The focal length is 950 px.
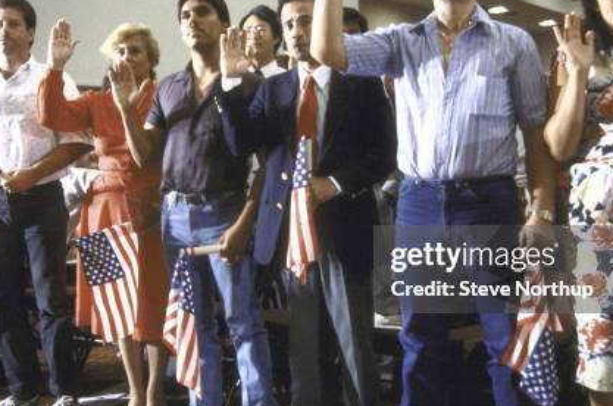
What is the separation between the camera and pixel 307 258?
2.77 metres

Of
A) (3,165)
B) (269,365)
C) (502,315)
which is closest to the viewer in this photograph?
(502,315)

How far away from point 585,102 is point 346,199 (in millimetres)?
771

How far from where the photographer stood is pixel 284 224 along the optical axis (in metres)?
2.87

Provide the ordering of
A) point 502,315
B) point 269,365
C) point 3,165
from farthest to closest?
point 3,165 > point 269,365 > point 502,315

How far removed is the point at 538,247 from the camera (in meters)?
2.40

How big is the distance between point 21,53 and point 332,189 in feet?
5.44

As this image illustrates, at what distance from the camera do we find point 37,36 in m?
4.74

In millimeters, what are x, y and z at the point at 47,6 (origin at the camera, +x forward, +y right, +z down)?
(4592, -1261, -956)

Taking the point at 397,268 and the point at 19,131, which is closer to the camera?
the point at 397,268

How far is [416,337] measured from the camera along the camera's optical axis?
2455mm

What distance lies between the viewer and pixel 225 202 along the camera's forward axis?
3.14m

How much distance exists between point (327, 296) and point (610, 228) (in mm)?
871

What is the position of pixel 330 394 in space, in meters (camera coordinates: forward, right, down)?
(2.85, 0.07, 0.57)

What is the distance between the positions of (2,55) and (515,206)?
2.23m

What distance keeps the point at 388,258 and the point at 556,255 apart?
0.51 metres

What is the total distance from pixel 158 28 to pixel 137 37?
116cm

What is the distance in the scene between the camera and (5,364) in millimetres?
3726

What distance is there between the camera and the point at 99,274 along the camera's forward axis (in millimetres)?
3514

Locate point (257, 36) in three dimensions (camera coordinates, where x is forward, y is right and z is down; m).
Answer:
(3.52, -0.18, -0.62)

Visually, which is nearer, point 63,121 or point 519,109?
point 519,109

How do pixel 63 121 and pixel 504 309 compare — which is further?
pixel 63 121

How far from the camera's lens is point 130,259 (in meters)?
3.50
